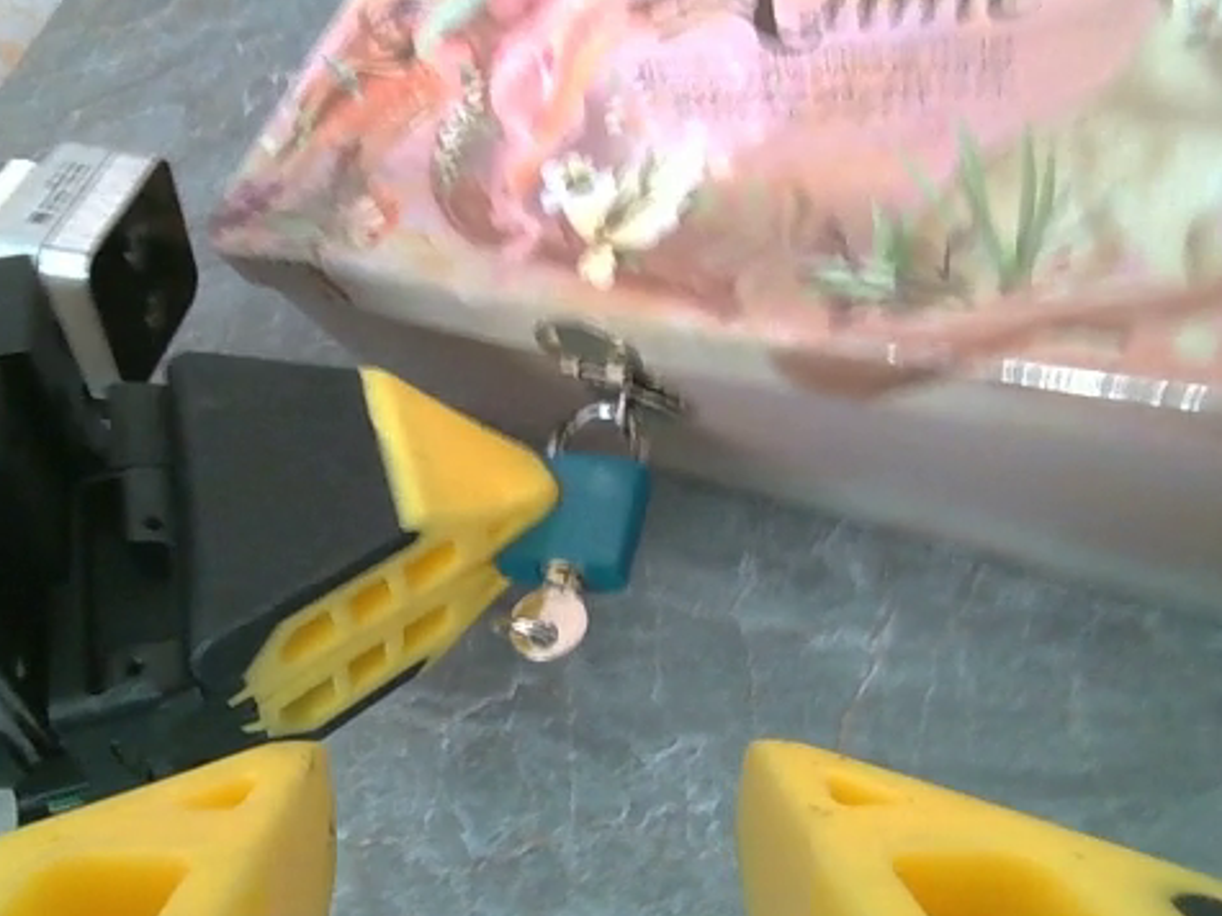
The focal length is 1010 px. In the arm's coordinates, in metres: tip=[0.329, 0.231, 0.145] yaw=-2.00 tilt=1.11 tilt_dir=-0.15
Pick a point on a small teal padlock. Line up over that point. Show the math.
Small teal padlock: at (605, 510)
Spot straight below the gripper: (716, 863)
Gap right in the picture ≈ -0.023 m
Gap up in the picture ≈ 0.067 m
Picture right, in the arm's axes = (cos(yaw), sin(yaw)) = (cos(-2.00), sin(-2.00)) = (-0.416, -0.909)
Picture up, in the arm's axes = (-sin(yaw), cos(yaw)) = (0.909, -0.416)
Move = gap right × picture right + gap up × picture up = -0.023 × (-0.416, -0.909) + 0.067 × (0.909, -0.416) = (0.070, -0.007) m
Target = tip + move = (0.329, 0.231) + (0.070, -0.007) = (0.399, 0.224) m
Distance to move = √(0.070² + (-0.007)²) = 0.070 m
Already lined up (within 0.02 m)? 0.070 ≥ 0.02, so no
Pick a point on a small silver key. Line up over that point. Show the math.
Small silver key: at (551, 623)
Spot straight below the gripper: (716, 863)
Gap right in the picture ≈ -0.038 m
Gap up in the picture ≈ 0.049 m
Picture right, in the arm's axes = (cos(yaw), sin(yaw)) = (cos(-2.00), sin(-2.00)) = (-0.416, -0.909)
Picture up, in the arm's axes = (-sin(yaw), cos(yaw)) = (0.909, -0.416)
Move = gap right × picture right + gap up × picture up = -0.038 × (-0.416, -0.909) + 0.049 × (0.909, -0.416) = (0.060, 0.014) m
Target = tip + move = (0.329, 0.231) + (0.060, 0.014) = (0.389, 0.245) m
Distance to move = √(0.060² + 0.014²) = 0.062 m
Already lined up (within 0.02 m)? 0.062 ≥ 0.02, so no
